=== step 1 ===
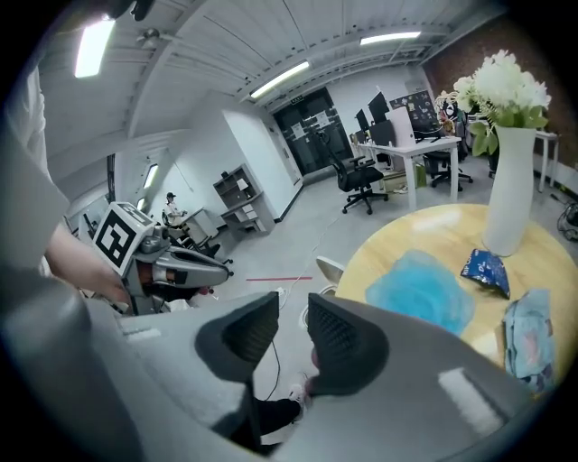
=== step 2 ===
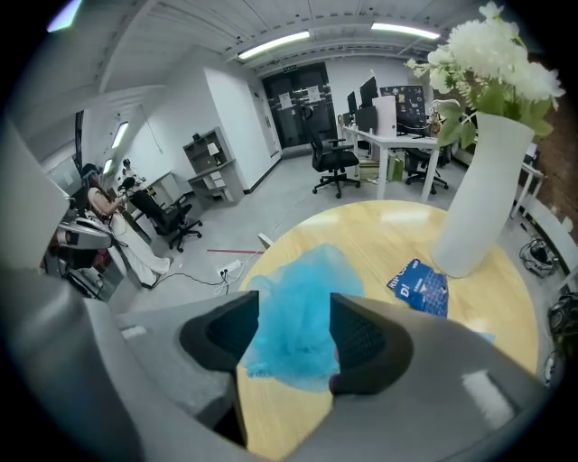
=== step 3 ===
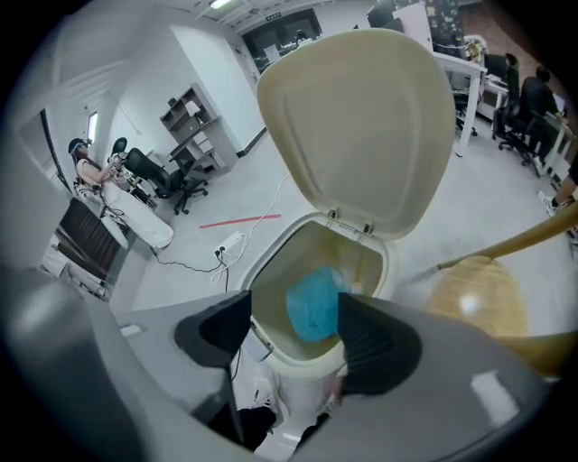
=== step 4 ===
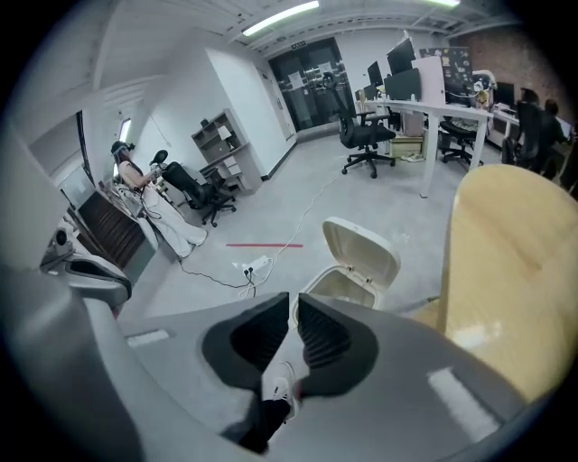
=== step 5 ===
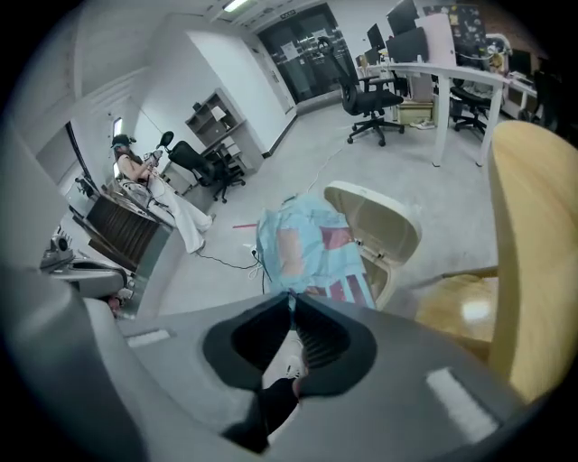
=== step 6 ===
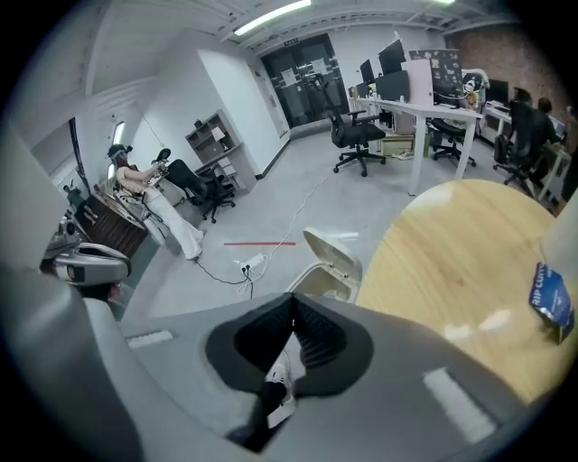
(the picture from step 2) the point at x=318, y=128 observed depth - 3.61m
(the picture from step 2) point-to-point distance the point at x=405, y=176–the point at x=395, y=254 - 2.45m
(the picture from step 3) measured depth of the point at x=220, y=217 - 1.14m
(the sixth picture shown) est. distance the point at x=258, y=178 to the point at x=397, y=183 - 2.10m
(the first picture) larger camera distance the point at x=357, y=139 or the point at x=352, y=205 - the point at x=357, y=139
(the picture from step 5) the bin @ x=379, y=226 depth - 0.21m
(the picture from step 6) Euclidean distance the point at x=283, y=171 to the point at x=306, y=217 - 1.29m
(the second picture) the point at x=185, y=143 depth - 1.97m
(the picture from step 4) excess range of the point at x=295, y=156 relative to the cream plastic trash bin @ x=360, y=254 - 2.48m
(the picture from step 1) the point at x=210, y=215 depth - 3.12m
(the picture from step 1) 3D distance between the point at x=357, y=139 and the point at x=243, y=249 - 3.22m
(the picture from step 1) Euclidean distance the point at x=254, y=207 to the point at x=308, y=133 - 3.34m
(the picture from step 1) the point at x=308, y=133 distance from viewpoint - 3.86m
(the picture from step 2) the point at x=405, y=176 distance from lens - 1.79m
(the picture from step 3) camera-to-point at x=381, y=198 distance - 0.14m
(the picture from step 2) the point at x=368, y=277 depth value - 0.20m
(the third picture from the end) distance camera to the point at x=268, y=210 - 1.58m
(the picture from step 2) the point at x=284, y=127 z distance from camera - 3.77m
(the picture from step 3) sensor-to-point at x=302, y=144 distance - 0.15m
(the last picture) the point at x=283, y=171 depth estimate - 2.22m
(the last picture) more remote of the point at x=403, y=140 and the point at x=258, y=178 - the point at x=258, y=178
